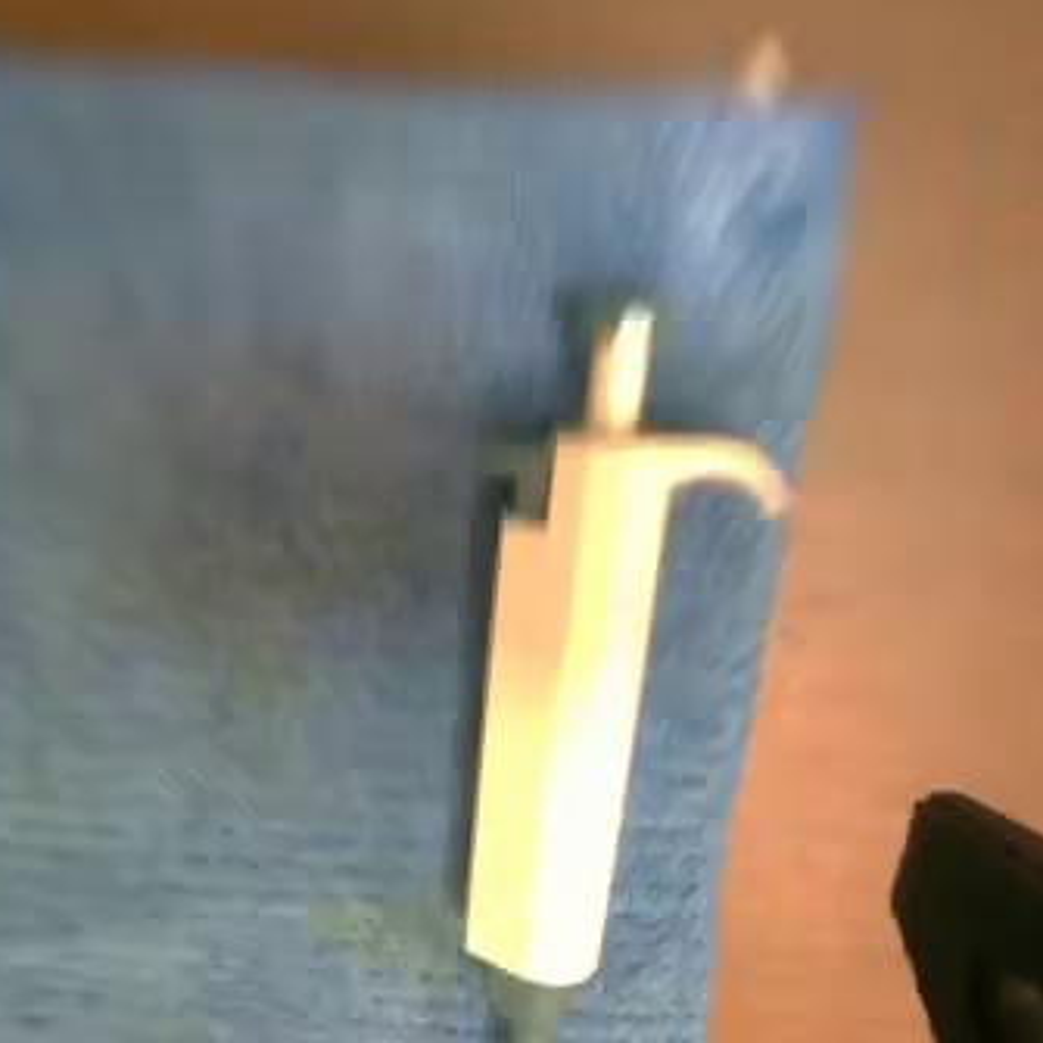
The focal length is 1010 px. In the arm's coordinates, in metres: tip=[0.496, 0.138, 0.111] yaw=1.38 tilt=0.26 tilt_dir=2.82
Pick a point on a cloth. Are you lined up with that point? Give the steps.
Cloth: pixel (35, 546)
Spot straight below the gripper: (404, 543)
Gap right in the picture ≈ -0.076 m
Gap up in the picture ≈ -0.001 m
Picture right, in the arm's axes = (cos(yaw), sin(yaw)) = (cos(1.38), sin(1.38)) = (0.190, 0.982)
Picture up, in the arm's axes = (-sin(yaw), cos(yaw)) = (-0.982, 0.190)
Move = gap right × picture right + gap up × picture up = -0.076 × (0.190, 0.982) + (-0.001) × (-0.982, 0.190) = (-0.013, -0.075) m
Target = tip + move = (0.496, 0.138) + (-0.013, -0.075) = (0.483, 0.063) m
Length of the move = √((-0.013)² + (-0.075)²) = 0.076 m
Lined up (within 0.02 m)? 0.076 ≥ 0.02, so no
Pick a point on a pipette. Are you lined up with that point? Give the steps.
Pipette: pixel (571, 686)
Spot straight below the gripper: (404, 543)
Gap right in the picture ≈ 0.035 m
Gap up in the picture ≈ -0.027 m
Picture right, in the arm's axes = (cos(yaw), sin(yaw)) = (cos(1.38), sin(1.38)) = (0.190, 0.982)
Picture up, in the arm's axes = (-sin(yaw), cos(yaw)) = (-0.982, 0.190)
Move = gap right × picture right + gap up × picture up = 0.035 × (0.190, 0.982) + (-0.027) × (-0.982, 0.190) = (0.033, 0.029) m
Target = tip + move = (0.496, 0.138) + (0.033, 0.029) = (0.529, 0.167) m
Length of the move = √(0.033² + 0.029²) = 0.044 m
Lined up (within 0.02 m)? 0.044 ≥ 0.02, so no
